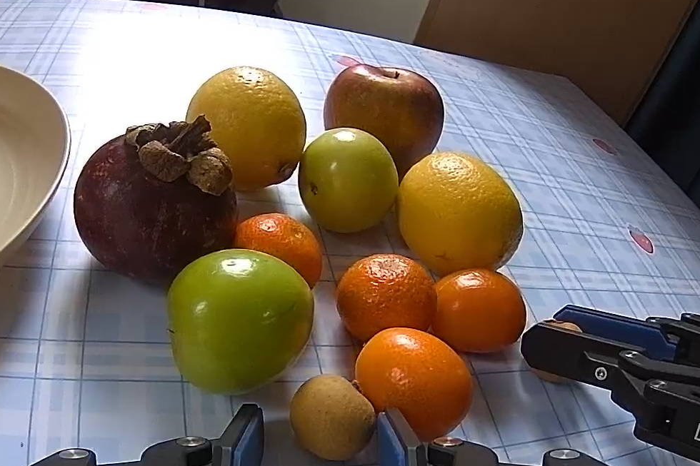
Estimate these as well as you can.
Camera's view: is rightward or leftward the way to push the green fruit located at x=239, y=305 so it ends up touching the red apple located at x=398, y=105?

Rightward

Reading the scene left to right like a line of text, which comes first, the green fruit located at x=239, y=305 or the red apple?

The green fruit

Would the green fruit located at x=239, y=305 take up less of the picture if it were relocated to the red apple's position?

Yes

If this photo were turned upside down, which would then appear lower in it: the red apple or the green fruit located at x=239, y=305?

The red apple

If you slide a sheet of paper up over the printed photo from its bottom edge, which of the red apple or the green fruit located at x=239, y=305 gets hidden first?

The green fruit

